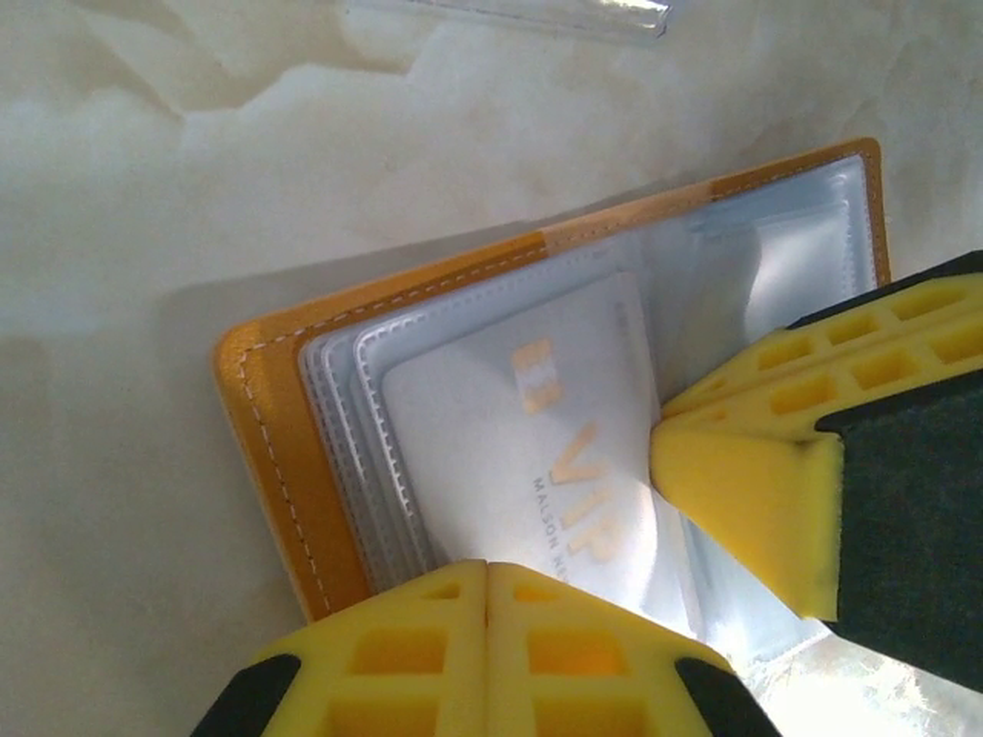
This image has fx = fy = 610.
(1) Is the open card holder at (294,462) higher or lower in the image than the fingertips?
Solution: higher
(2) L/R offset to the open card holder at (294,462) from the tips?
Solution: left by 0.028 m
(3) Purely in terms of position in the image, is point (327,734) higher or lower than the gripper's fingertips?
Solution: lower
